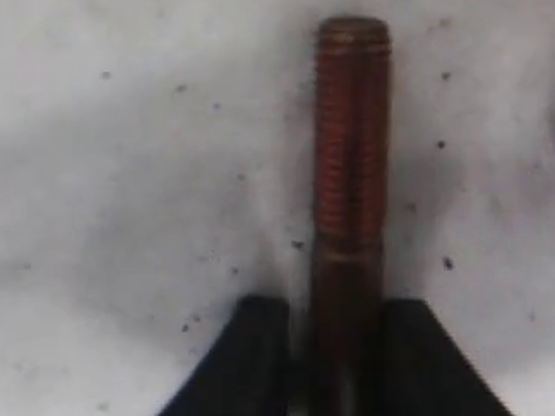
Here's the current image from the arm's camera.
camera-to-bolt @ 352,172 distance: 10.3 centimetres
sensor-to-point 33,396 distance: 11.9 centimetres
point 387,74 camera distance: 10.1 centimetres
